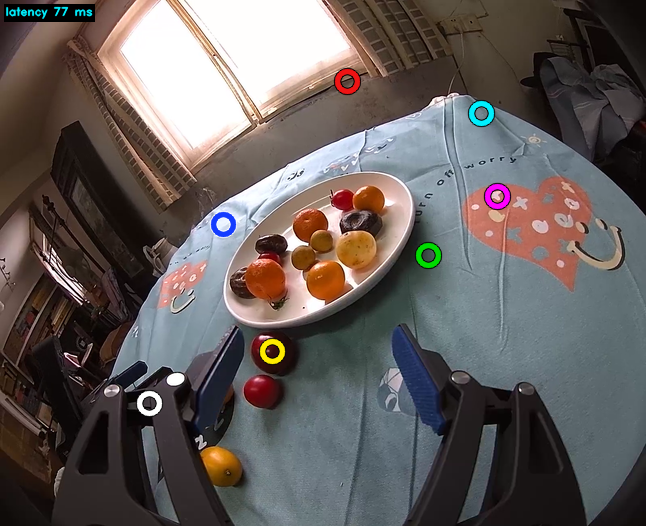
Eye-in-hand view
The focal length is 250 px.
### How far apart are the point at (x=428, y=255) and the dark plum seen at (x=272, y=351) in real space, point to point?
around 163 mm

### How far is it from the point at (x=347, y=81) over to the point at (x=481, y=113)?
around 715 mm

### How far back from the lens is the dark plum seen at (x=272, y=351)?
around 203 mm

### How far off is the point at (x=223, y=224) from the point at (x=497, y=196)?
around 562 mm

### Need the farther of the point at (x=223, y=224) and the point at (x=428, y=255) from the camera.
the point at (x=223, y=224)

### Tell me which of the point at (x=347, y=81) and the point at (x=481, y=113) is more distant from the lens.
the point at (x=347, y=81)

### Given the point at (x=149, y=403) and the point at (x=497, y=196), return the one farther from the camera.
the point at (x=497, y=196)

